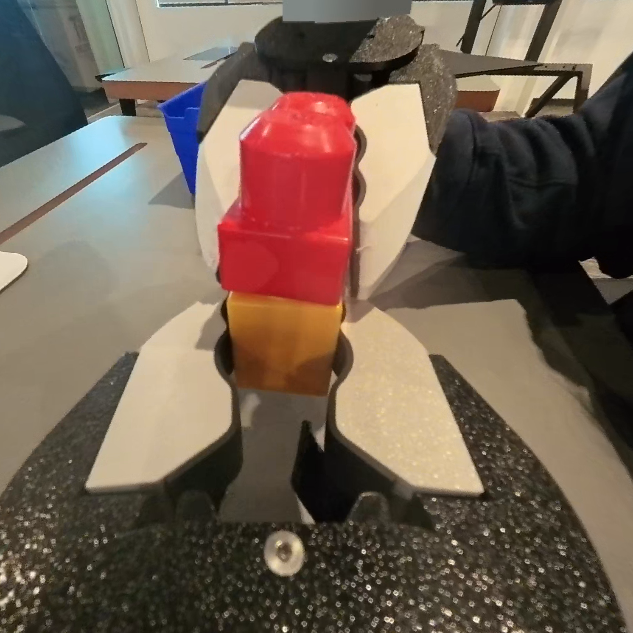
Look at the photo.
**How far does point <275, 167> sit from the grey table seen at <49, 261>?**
About 14.1 in.

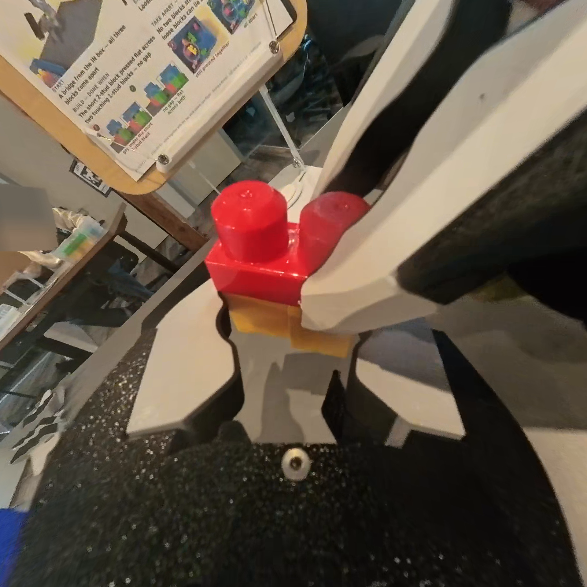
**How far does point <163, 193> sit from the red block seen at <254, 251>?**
About 149.5 in.

